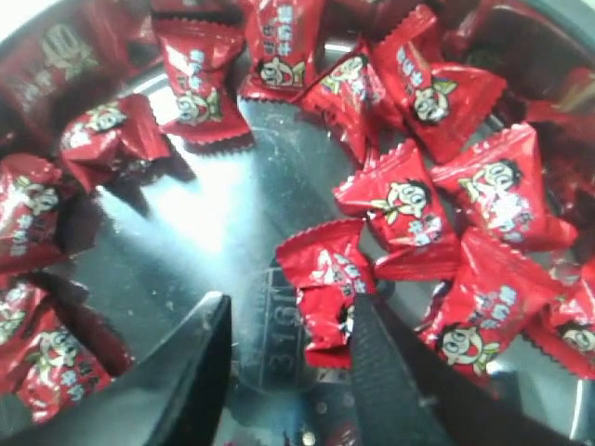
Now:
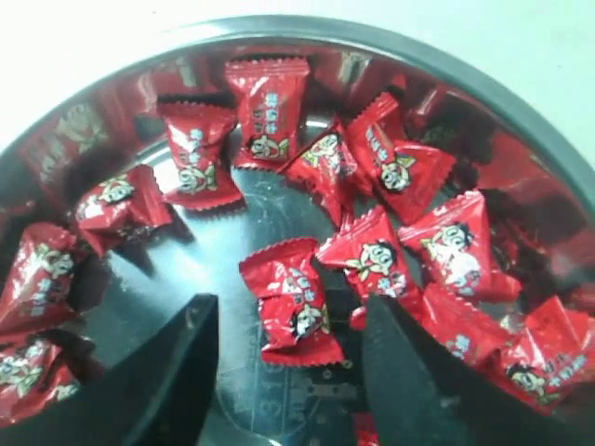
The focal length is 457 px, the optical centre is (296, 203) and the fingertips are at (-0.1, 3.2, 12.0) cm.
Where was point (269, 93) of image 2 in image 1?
[282, 5]
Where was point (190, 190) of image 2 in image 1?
[190, 120]
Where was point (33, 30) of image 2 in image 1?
out of view
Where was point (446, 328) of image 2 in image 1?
[489, 278]
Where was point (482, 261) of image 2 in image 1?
[533, 203]
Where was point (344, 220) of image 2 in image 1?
[369, 156]
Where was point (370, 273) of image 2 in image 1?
[399, 215]
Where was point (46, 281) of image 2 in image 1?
[27, 217]
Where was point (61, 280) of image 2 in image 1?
[45, 217]
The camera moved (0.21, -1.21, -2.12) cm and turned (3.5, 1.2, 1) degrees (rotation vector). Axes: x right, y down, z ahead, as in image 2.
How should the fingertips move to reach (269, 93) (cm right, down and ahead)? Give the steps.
Match in image 1: (282, 5)
Lens distortion: small
Without the rotation = (282, 5) rotated by (-3.5, -1.2, -1) degrees = (270, 38)
Parallax in y = 38 - 93 = -55 px
Pixels from centre = 38 - 203 = -165 px
Depth = (focal length * move down - pixels from centre * move ahead) / parallax = (457 * (-1.21) - (-165) * (-2.12)) / (-55) = (-552.97 - 349.8) / (-55) = -902.77 / (-55) = 16.4 cm
Right of the camera = (x - centre x) * depth / focal length = (269 - 296) * 16.4 / 457 = -1.0 cm
Down from the camera = (y - centre y) * depth / focal length = (93 - 203) * 16.4 / 457 = -3.9 cm
From the fingertips = (right, down, depth) - fingertips = (-1.0, -3.9, 16.4) - (-0.1, 3.2, 12.0) = (-0.9, -7.1, 4.4) cm
Would closing now pinch that exact spot? no
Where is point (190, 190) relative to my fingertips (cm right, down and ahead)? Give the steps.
Match in image 1: (190, 120)
Lens distortion: small
Without the rotation = (190, 120) rotated by (-3.5, -1.2, -1) degrees = (180, 150)
Parallax in y = 150 - 190 = -40 px
Pixels from centre = 150 - 203 = -53 px
Depth = (focal length * move down - pixels from centre * move ahead) / parallax = (457 * (-1.21) - (-53) * (-2.12)) / (-40) = (-552.97 - 112.36) / (-40) = -665.33 / (-40) = 16.6 cm
Right of the camera = (x - centre x) * depth / focal length = (190 - 296) * 16.6 / 457 = -3.9 cm
Down from the camera = (y - centre y) * depth / focal length = (190 - 203) * 16.6 / 457 = -0.5 cm
From the fingertips = (right, down, depth) - fingertips = (-3.9, -0.5, 16.6) - (-0.1, 3.2, 12.0) = (-3.8, -3.7, 4.6) cm
Would closing now pinch that exact spot? no
